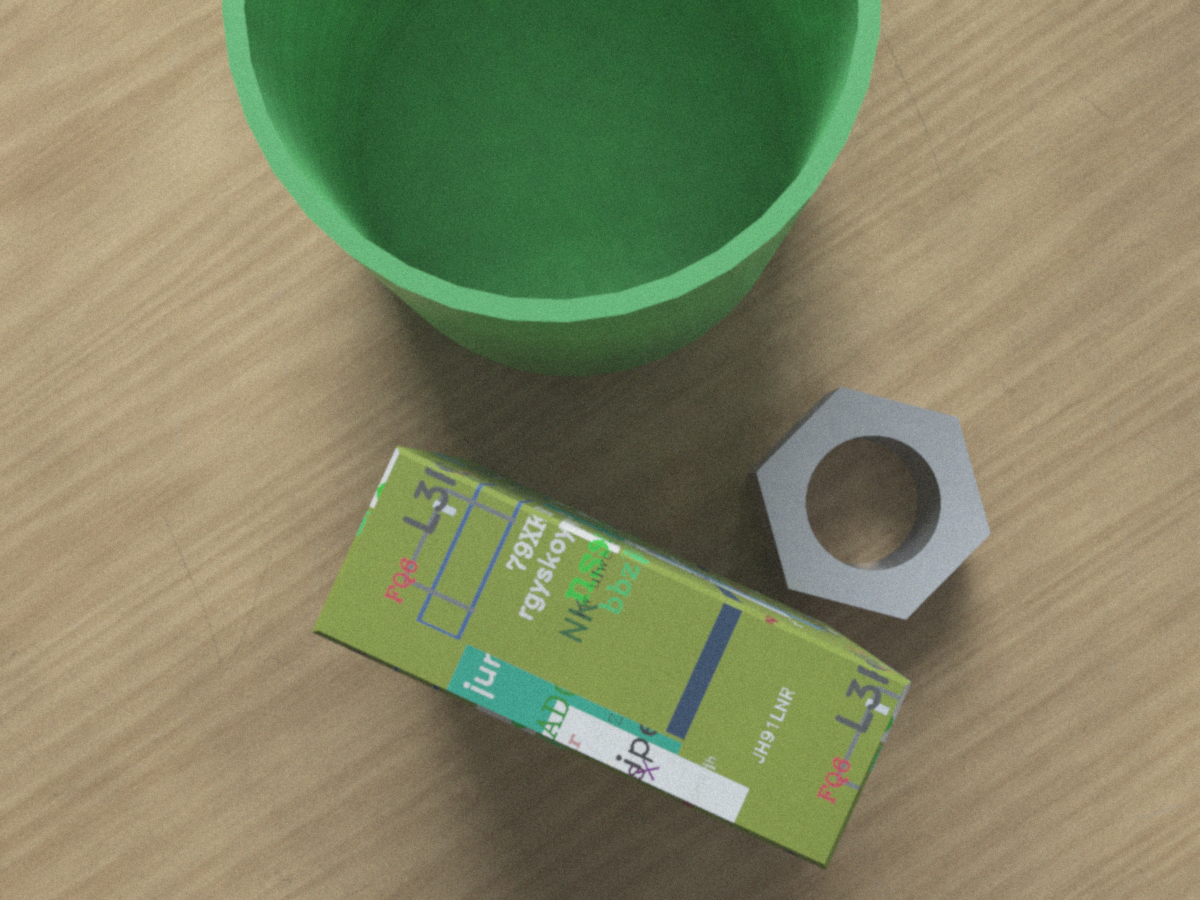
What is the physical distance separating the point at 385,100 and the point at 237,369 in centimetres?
6.1

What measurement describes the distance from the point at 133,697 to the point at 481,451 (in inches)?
3.35

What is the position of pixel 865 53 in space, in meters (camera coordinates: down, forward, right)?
(-0.053, 0.187, 0.035)

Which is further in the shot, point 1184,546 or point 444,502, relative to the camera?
point 1184,546

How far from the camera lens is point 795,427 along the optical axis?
0.27 metres

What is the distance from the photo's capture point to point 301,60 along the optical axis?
8.73 inches

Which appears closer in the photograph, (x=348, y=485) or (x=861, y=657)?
(x=861, y=657)

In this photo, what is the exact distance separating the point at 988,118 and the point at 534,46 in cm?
9.2

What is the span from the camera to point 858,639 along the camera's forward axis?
0.911ft

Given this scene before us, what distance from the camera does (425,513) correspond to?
0.636 ft

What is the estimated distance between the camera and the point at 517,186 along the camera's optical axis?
0.908ft

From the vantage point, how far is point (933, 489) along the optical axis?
0.26 meters

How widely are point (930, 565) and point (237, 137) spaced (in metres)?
0.16

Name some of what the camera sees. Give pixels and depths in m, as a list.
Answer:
- box [614, 650]: 0.193 m

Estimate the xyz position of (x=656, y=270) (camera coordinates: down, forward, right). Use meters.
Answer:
(-0.035, 0.276, 0.011)

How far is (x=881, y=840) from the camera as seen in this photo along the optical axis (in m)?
0.28

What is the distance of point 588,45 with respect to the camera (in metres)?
0.28

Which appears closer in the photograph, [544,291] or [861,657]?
[861,657]
